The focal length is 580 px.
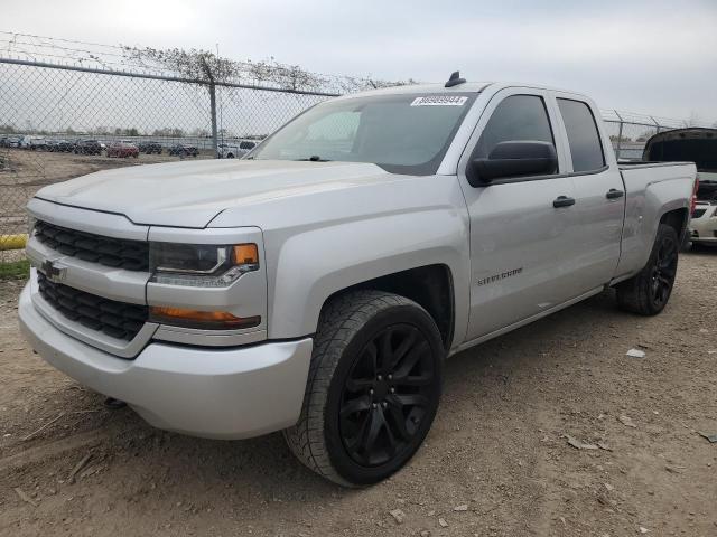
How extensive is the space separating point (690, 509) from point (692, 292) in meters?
4.26

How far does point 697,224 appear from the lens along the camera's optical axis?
820 cm

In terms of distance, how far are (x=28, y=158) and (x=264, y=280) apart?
739 centimetres

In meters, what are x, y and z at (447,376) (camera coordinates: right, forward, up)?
(0.58, 3.80, -0.71)

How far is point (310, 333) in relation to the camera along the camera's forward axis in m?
2.16

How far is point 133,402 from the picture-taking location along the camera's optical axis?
2119 mm

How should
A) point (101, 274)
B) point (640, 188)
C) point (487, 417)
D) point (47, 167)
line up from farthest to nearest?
point (47, 167) > point (640, 188) > point (487, 417) > point (101, 274)

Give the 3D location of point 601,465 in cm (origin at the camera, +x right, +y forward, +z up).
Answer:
(117, 279, -95)

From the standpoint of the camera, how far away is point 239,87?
7.18m

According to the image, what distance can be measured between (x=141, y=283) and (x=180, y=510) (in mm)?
1025

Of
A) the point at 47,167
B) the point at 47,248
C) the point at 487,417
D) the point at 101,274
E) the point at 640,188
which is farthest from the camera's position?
the point at 47,167

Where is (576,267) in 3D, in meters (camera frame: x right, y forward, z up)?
(1.41, 3.76, 0.00)

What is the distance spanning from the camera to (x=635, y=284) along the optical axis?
495 centimetres

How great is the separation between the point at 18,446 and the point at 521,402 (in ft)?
8.89

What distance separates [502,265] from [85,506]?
2.25 m

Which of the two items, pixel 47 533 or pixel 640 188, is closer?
pixel 47 533

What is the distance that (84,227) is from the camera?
7.39 feet

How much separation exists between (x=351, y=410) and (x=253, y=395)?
53 centimetres

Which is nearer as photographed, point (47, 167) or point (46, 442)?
point (46, 442)

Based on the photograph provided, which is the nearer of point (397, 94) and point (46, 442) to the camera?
point (46, 442)

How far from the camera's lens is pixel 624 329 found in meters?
4.80

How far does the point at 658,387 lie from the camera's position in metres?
3.70

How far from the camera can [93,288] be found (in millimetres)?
2203
